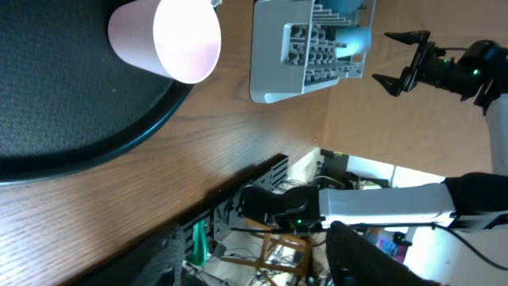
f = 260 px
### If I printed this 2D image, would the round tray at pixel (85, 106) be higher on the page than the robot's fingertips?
yes

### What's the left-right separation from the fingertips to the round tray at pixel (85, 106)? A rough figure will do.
16 centimetres left

